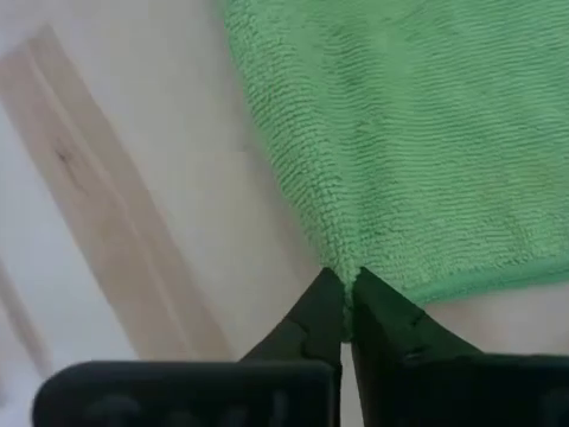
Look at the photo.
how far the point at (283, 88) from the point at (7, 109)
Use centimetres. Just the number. 13.7
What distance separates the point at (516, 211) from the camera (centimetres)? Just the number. 13.5
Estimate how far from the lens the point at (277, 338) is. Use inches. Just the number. 2.6
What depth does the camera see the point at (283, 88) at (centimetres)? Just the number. 13.1
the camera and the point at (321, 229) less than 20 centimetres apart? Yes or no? Yes
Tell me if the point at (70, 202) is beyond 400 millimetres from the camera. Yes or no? No
